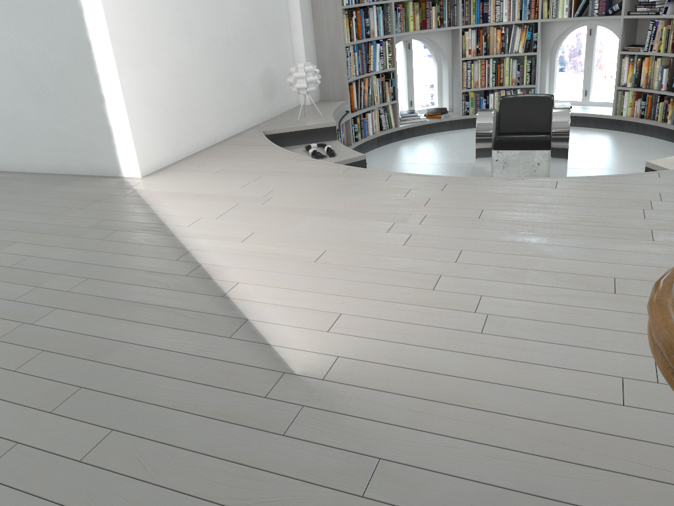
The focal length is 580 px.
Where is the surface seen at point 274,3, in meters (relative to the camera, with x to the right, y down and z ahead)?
(-0.62, -2.29, 5.77)

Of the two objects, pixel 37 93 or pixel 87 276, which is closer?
pixel 87 276

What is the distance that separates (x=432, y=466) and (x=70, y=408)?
1.13 m

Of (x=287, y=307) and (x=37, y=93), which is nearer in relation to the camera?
(x=287, y=307)

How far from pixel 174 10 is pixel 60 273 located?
2.51 m

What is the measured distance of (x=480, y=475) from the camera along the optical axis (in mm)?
1439

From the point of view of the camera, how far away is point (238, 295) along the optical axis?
7.96 feet

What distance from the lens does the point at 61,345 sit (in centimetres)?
218

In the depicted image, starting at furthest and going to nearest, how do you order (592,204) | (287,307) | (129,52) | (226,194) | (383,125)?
(383,125)
(129,52)
(226,194)
(592,204)
(287,307)

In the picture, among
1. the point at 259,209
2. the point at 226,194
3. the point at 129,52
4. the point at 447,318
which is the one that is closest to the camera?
the point at 447,318

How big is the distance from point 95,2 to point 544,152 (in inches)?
152

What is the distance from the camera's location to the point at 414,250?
2678mm

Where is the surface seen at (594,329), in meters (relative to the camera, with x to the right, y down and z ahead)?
(0.87, 0.32, 1.97)

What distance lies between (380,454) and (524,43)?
7022 millimetres

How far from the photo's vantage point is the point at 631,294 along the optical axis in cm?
216

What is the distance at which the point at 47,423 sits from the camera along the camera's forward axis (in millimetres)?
1770

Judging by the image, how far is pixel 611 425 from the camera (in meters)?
1.56

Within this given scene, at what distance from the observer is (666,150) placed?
6.03 m

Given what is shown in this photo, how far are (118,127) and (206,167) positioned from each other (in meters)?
0.66

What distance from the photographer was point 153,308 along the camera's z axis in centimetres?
239

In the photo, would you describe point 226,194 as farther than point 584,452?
Yes

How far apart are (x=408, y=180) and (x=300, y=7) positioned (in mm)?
3204

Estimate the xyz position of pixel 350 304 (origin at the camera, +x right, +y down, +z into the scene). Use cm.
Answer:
(5, 27, 227)
